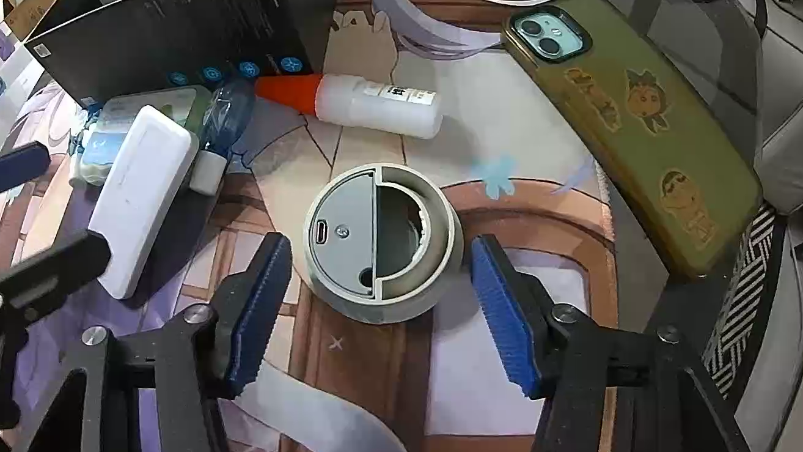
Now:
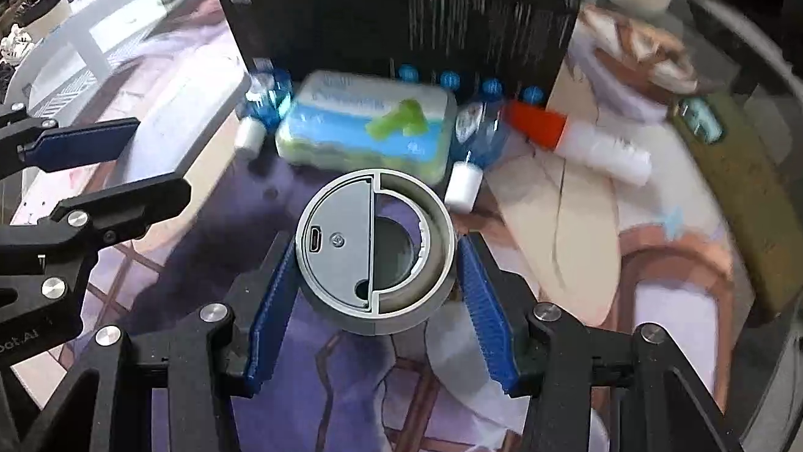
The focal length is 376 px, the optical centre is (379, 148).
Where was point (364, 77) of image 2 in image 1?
[148, 92]
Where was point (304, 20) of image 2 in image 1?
[88, 58]
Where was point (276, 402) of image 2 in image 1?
hidden
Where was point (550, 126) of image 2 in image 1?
[307, 93]
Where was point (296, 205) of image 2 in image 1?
hidden
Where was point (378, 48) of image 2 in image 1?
[144, 63]
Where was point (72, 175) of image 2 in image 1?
out of view
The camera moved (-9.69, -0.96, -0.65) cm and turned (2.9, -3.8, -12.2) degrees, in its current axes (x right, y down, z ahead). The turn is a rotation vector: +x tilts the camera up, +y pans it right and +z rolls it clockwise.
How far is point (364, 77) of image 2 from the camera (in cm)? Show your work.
In image 1: (148, 92)
Lens distortion: too large to triangulate
Depth by eye ≈ 18.9 cm
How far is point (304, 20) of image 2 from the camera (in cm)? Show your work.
In image 1: (88, 58)
Lens distortion: too large to triangulate
Depth by eye ≈ 17.3 cm
